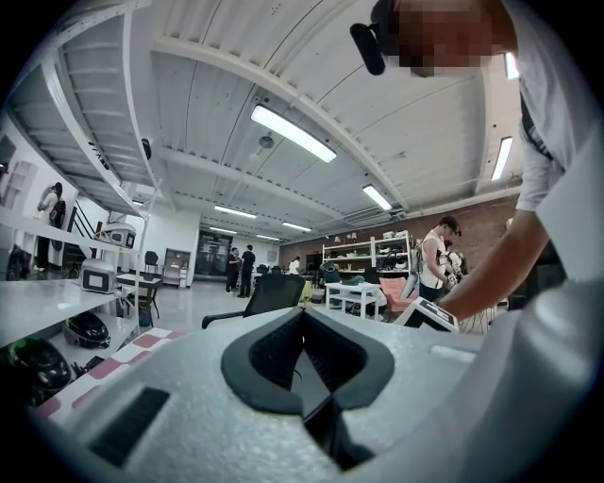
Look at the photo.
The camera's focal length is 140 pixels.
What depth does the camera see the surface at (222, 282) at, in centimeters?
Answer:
That's 540.0 cm.
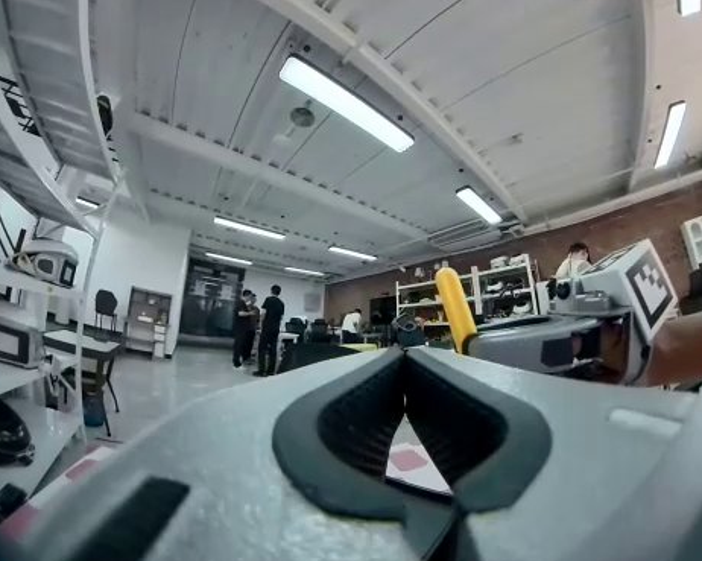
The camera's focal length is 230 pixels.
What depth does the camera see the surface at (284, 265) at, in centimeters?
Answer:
That's 549.1 cm.
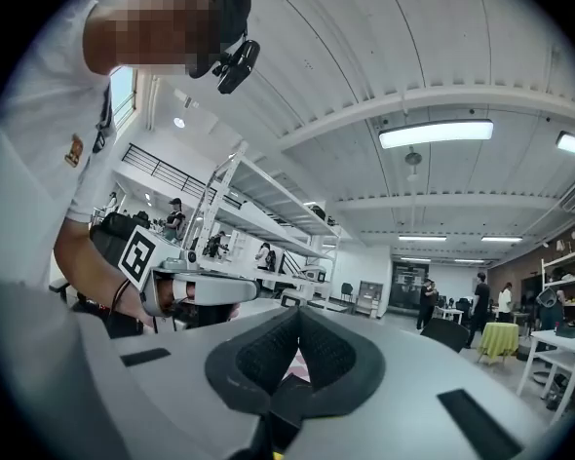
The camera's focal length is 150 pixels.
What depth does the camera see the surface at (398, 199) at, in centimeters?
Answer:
That's 246.0 cm.
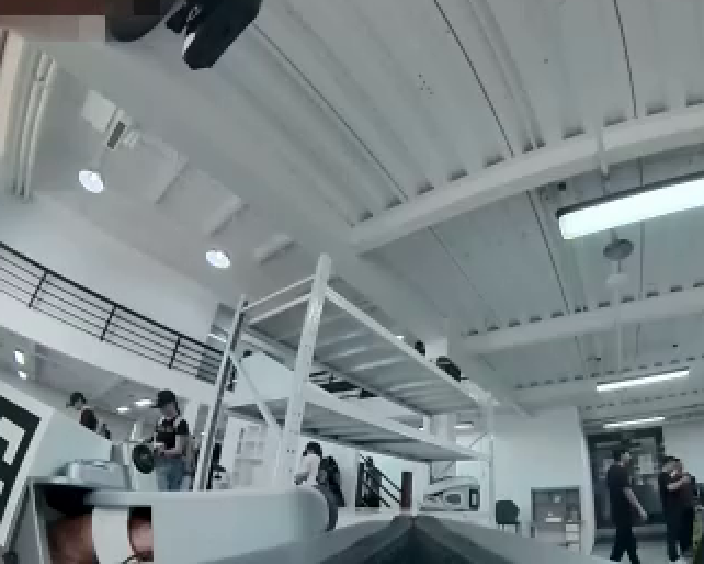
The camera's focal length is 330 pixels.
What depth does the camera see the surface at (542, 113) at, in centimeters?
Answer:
That's 160.3 cm.
